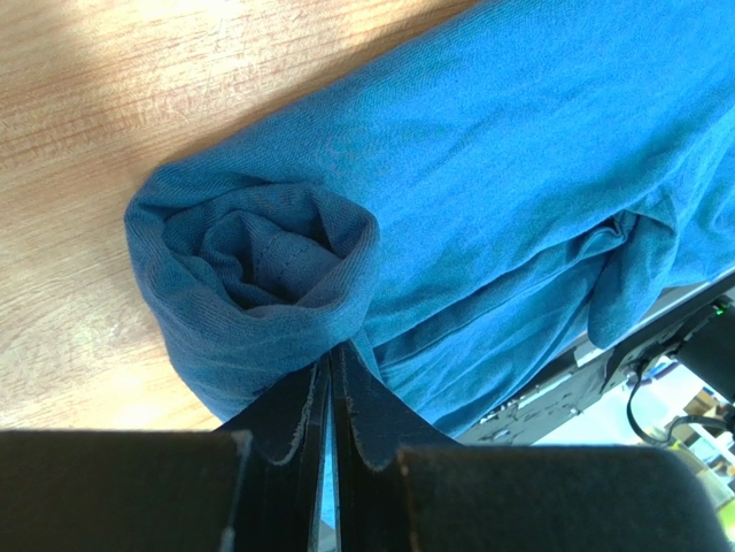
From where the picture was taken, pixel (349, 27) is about 10.7 centimeters away.
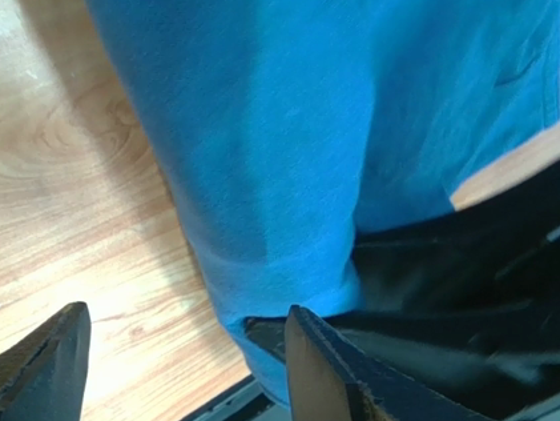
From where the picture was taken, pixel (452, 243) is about 22.7 centimeters away.
